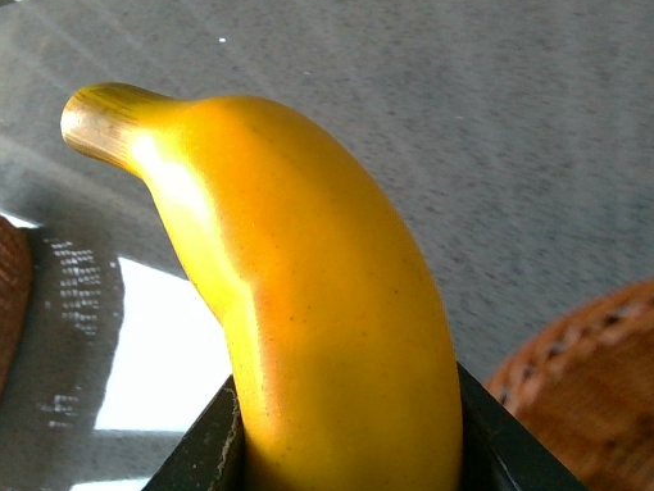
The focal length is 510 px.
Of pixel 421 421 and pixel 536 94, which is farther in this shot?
pixel 536 94

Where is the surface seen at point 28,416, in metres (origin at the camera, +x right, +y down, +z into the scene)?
(-0.218, 0.124, 0.357)

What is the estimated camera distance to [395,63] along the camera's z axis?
312mm

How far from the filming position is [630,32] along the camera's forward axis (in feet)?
0.832

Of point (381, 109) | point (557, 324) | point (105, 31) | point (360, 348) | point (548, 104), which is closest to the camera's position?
point (360, 348)

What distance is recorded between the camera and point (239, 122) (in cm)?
8.7

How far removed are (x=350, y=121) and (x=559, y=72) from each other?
11.5cm

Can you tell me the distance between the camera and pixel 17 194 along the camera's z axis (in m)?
0.455

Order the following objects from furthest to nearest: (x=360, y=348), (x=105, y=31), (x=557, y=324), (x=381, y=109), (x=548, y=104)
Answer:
(x=105, y=31)
(x=381, y=109)
(x=548, y=104)
(x=557, y=324)
(x=360, y=348)

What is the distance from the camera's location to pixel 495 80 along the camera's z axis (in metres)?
0.278

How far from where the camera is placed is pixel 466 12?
0.988 feet

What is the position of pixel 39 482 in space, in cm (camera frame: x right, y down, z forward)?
(-19.7, 16.3, 33.3)

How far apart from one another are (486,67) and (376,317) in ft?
0.816

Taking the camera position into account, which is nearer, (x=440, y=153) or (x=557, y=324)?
(x=557, y=324)

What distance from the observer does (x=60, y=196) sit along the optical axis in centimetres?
42.3

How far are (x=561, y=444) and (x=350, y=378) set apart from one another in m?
0.147

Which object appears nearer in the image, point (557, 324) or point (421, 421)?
point (421, 421)

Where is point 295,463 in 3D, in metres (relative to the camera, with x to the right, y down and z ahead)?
(-0.004, 0.030, 0.069)

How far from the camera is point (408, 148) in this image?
0.289m

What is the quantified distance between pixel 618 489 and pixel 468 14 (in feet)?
0.820

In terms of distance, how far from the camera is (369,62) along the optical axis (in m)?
0.321

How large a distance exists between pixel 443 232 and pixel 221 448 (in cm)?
20.8
